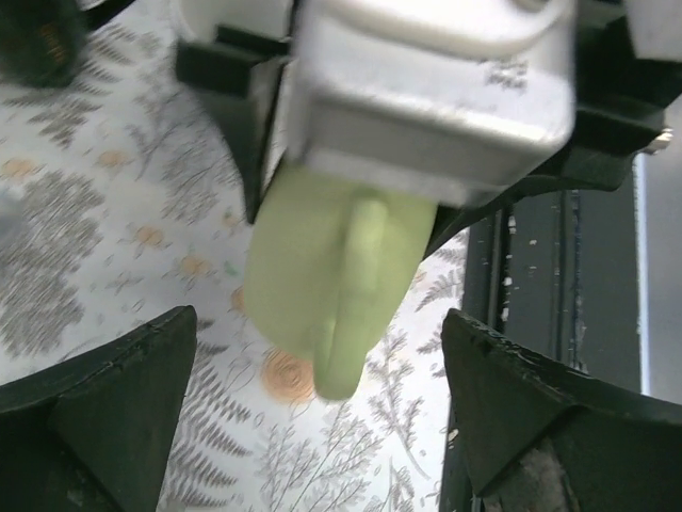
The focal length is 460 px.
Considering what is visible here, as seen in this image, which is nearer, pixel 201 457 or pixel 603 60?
pixel 603 60

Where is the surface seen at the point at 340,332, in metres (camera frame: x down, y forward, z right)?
(0.028, 0.168, 0.000)

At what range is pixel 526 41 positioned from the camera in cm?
6.3

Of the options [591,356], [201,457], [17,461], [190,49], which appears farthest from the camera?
[591,356]

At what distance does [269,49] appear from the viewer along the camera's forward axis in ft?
0.38

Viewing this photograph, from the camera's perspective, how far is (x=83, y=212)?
0.968ft

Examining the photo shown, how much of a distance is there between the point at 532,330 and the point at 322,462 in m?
0.19

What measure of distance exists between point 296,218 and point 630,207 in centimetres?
35.4

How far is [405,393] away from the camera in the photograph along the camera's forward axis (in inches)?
12.45

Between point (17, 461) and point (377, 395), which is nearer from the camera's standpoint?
point (17, 461)

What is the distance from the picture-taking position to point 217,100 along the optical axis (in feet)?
0.42

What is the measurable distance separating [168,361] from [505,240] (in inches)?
12.26

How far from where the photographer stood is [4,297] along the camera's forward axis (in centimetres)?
26.9

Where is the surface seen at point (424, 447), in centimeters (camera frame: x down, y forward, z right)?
(12.9, 30.9, 5.6)

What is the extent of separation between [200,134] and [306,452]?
23.2 cm

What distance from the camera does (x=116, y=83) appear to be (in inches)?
12.84

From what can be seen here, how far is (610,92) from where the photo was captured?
7.1 cm

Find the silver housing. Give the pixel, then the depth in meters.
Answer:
[434, 96], 0.062 meters
